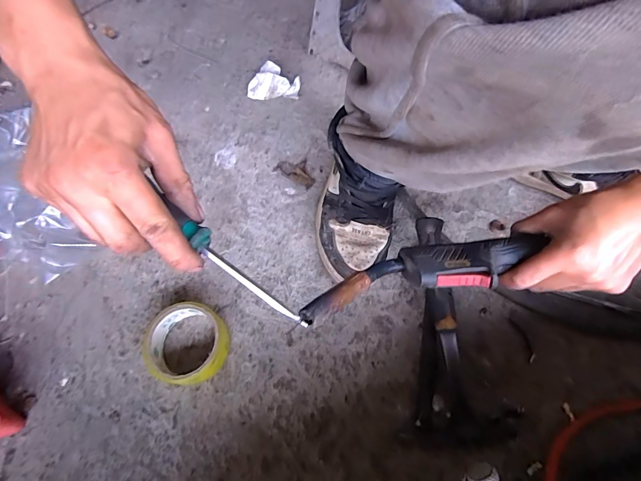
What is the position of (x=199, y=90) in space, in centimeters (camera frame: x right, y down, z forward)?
(-22.5, -27.8, 68.7)

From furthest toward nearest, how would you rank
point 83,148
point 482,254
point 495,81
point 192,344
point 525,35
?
point 192,344
point 482,254
point 83,148
point 495,81
point 525,35

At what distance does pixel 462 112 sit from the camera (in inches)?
6.70

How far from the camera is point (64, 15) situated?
8.60 inches

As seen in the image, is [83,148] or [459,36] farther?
[83,148]

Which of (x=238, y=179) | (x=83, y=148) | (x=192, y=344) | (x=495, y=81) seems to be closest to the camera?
(x=495, y=81)

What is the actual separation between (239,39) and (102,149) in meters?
0.638

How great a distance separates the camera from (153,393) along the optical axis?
462 millimetres

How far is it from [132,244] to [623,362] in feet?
1.877

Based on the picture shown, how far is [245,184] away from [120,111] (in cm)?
37.4

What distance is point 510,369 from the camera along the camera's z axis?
18.45 inches

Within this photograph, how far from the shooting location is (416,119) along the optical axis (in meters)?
0.206

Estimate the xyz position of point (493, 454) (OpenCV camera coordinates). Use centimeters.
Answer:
(20.0, 24.8, 42.8)

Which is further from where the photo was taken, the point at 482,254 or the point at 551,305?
the point at 551,305

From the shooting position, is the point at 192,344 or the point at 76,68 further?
the point at 192,344

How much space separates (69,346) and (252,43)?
61.8cm

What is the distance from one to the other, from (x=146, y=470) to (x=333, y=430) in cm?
21.9

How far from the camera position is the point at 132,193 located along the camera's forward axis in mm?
218

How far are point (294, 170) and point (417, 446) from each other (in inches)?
16.70

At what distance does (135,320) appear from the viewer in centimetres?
50.5

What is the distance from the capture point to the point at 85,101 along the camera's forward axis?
21.5cm

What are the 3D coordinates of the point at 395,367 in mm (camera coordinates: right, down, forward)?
(95, 161, 470)

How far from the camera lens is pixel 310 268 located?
20.87 inches
